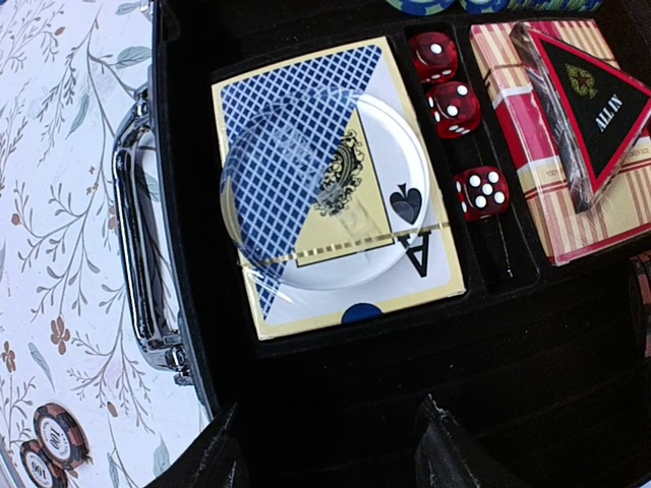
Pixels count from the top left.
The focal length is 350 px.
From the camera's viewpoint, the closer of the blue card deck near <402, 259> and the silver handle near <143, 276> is the blue card deck.
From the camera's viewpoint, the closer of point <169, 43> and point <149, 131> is point <169, 43>.
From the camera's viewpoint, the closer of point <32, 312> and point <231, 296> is point <231, 296>.
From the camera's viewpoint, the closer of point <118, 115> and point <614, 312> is point <614, 312>.
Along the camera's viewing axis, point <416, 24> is 0.107 m out.
